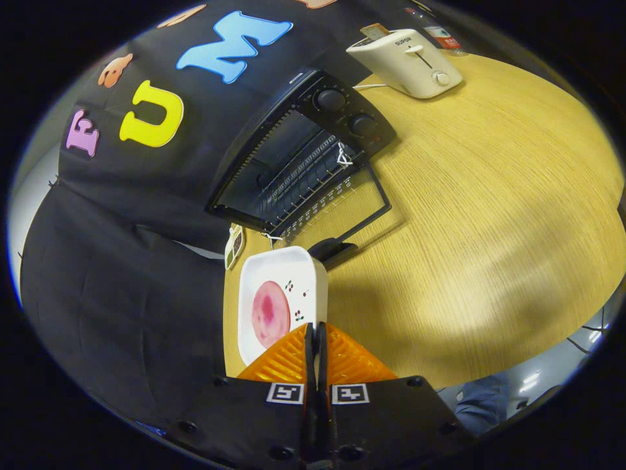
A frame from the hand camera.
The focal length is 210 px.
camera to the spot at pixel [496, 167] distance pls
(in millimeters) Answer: 166 millimetres
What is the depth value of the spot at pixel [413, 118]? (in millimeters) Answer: 283 millimetres
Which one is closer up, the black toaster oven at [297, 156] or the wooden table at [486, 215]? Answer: the wooden table
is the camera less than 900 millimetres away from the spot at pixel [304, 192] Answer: yes
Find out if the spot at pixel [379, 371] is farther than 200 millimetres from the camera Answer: no
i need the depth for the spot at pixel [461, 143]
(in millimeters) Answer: 208 millimetres
